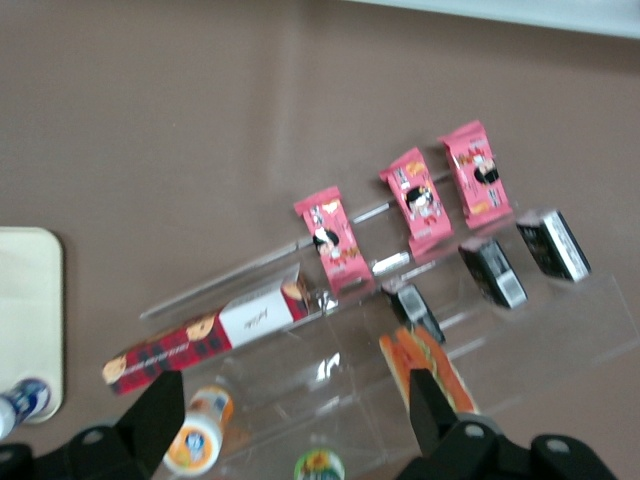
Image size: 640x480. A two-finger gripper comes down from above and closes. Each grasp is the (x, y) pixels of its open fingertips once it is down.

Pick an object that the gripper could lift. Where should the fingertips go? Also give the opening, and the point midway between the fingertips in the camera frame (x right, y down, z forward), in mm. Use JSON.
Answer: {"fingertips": [[438, 188], [499, 170]], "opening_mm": 84, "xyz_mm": [187, -79, 498]}

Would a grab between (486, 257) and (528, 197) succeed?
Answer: No

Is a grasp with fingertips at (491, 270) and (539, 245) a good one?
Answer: No

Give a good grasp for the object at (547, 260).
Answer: [[512, 248], [587, 248]]

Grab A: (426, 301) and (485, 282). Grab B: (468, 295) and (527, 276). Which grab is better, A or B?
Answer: B

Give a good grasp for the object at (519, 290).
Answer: [[473, 284], [514, 260]]

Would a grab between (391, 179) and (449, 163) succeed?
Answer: No

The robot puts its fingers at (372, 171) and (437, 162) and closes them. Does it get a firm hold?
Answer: No

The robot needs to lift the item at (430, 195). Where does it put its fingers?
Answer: [[389, 219], [440, 192]]

